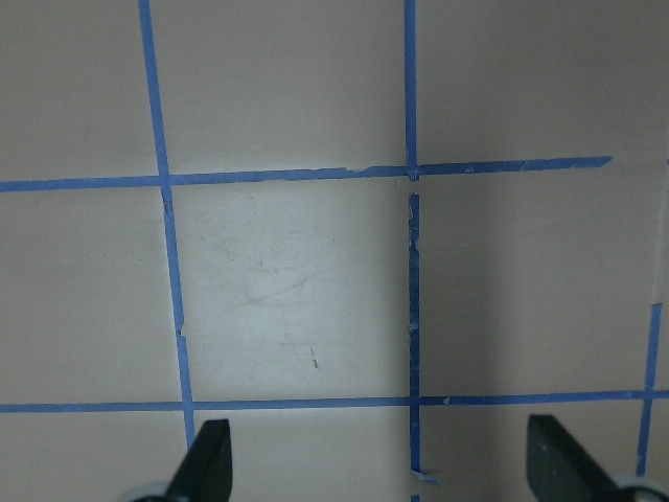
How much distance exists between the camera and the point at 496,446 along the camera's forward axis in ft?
1.70

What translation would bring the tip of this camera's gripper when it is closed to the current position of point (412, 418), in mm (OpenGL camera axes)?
(67, -118, -353)

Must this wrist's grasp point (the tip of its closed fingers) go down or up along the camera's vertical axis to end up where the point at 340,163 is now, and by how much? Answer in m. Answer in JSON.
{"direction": "up", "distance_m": 0.143}

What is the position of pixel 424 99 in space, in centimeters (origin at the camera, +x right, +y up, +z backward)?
(8.1, 14.2, -44.9)

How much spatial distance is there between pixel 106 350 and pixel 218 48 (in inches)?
12.85

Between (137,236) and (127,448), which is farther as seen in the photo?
(127,448)

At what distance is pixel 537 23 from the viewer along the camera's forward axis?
0.43 meters

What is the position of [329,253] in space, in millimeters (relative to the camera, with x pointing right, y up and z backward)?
(-8, -1, -481)

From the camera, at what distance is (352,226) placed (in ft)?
1.56

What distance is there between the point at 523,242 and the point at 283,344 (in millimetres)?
260

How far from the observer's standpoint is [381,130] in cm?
45.6

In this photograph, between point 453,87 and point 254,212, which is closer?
point 453,87

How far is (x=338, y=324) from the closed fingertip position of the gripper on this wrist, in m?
0.34

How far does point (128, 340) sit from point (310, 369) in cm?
19.3

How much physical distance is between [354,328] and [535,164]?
23.7cm

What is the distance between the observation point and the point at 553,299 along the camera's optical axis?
1.584 ft

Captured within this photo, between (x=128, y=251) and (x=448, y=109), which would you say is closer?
(x=448, y=109)

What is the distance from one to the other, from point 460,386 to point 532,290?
0.405 feet

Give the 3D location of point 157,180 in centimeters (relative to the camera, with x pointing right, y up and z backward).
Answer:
(-17.5, 7.1, -47.2)

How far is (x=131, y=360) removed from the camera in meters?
0.51

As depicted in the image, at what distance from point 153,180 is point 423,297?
0.953ft

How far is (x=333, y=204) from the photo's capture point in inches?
18.55

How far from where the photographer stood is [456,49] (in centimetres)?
44.0

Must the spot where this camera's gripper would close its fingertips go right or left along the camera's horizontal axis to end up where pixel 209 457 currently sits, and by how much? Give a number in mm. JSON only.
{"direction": "left", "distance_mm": 45}

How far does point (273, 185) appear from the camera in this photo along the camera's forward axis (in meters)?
0.47
